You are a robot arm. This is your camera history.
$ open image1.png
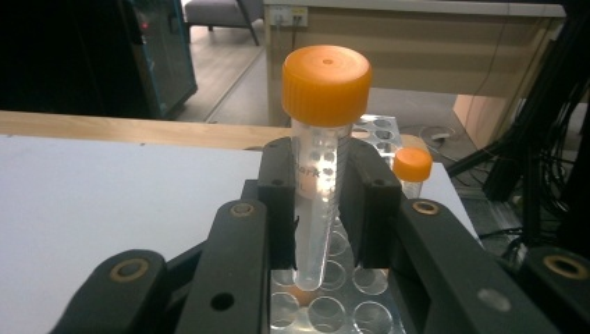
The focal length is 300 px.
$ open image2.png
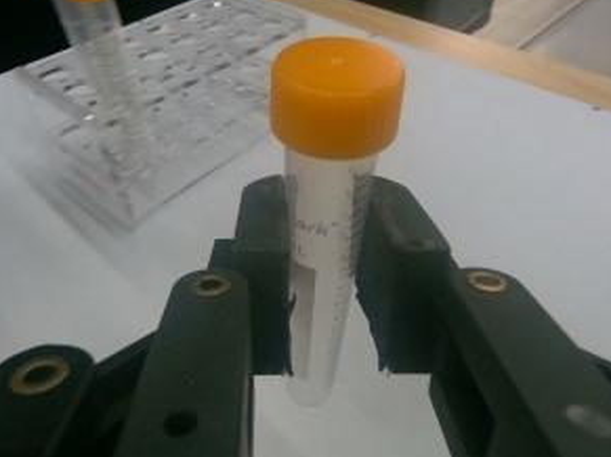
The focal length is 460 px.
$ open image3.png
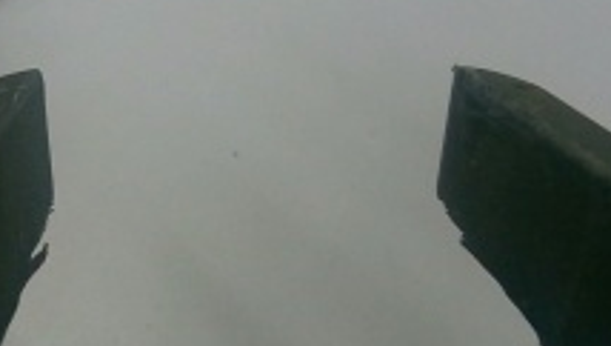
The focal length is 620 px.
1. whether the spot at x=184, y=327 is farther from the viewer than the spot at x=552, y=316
Yes.
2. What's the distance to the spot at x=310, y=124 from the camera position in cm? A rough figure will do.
22
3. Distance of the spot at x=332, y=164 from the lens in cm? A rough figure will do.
21
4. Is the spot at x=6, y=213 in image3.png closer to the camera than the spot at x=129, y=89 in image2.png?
Yes.
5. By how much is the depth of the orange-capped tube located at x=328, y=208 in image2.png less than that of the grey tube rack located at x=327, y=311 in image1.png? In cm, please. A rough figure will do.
8
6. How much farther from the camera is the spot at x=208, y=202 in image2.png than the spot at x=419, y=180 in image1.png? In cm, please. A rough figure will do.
10
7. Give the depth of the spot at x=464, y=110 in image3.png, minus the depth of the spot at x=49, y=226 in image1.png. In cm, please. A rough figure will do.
-20
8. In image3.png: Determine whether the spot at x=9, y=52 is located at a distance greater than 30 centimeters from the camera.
No.
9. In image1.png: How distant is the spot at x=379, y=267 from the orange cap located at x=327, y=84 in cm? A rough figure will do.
5
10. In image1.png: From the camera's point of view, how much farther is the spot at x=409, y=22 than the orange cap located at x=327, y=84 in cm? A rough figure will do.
120
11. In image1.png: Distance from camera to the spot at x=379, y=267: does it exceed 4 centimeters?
Yes.
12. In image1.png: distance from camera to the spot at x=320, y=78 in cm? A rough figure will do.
6
